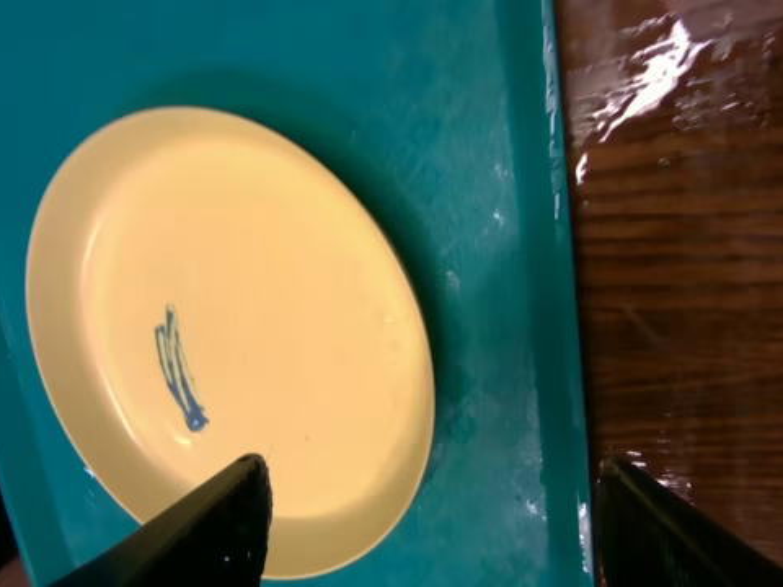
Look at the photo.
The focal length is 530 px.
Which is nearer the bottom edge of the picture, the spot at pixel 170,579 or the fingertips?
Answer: The spot at pixel 170,579.
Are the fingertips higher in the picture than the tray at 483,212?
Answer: No.
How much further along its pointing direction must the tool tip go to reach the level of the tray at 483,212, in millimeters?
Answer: 97 mm.
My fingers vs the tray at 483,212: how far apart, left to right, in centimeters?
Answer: Right 1.7 cm.
